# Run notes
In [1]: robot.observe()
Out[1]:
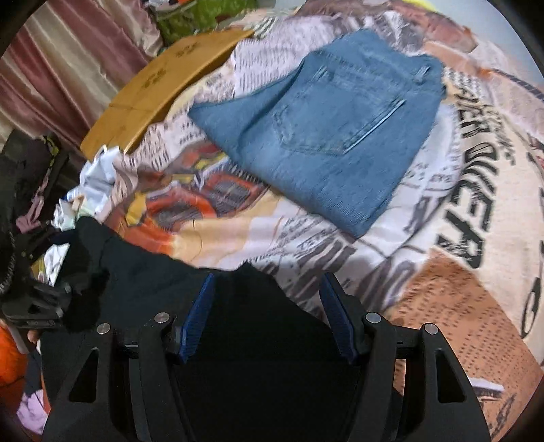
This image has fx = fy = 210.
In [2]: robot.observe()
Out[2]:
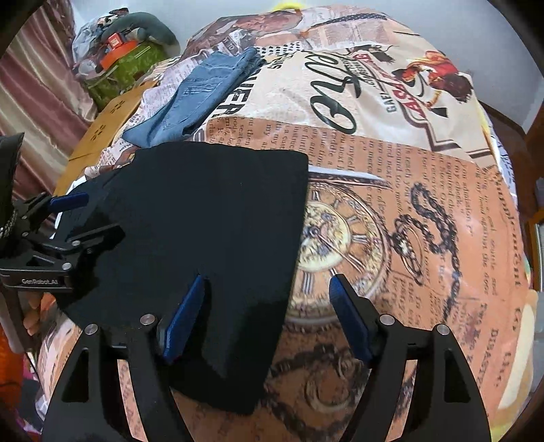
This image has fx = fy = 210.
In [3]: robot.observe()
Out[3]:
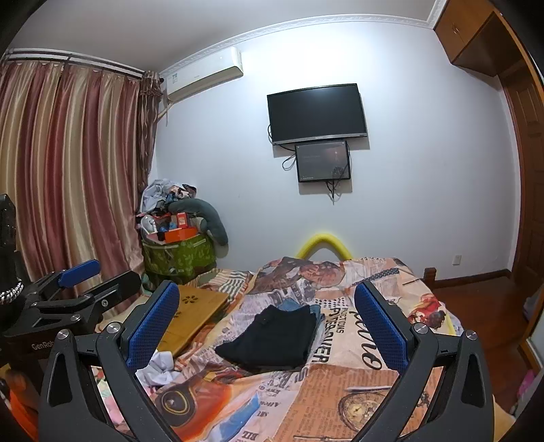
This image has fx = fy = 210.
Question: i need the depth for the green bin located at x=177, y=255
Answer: approximately 1570 mm

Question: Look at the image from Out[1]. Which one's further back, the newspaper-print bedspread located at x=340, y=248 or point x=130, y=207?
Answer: point x=130, y=207

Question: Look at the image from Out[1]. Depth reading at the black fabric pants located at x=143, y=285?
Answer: approximately 140 mm

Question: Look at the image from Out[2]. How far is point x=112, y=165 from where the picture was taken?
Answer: approximately 324 mm

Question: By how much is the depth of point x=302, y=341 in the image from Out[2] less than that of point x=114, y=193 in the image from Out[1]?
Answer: 125 mm

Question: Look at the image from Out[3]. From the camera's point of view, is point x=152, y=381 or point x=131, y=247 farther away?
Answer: point x=131, y=247

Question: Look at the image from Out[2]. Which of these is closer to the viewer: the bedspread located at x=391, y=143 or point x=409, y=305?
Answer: point x=409, y=305

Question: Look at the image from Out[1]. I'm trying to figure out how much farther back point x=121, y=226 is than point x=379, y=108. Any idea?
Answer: approximately 32 mm

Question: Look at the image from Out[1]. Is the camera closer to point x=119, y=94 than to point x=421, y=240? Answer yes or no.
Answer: no

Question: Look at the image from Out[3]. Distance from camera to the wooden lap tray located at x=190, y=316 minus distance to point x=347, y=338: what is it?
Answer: approximately 297 mm

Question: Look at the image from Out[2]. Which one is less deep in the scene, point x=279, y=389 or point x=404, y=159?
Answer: point x=279, y=389

